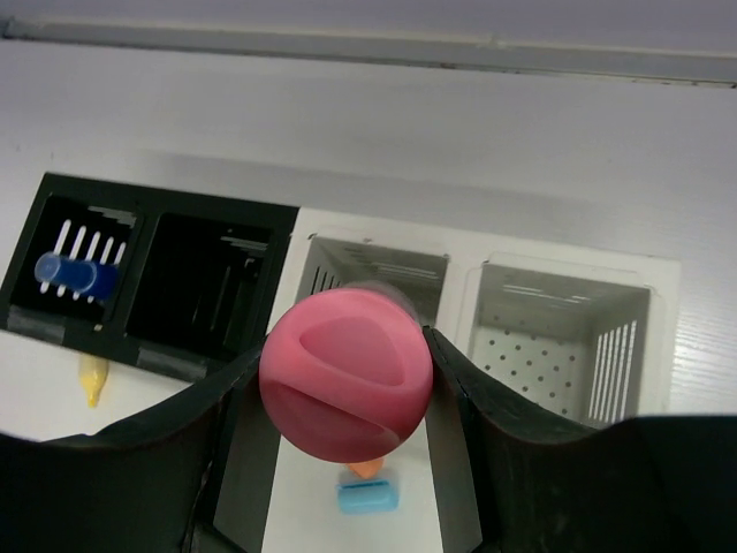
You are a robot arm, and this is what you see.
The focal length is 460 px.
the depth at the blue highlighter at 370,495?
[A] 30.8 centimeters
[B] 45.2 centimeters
A

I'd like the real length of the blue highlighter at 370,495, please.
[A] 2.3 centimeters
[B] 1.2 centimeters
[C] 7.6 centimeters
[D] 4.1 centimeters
D

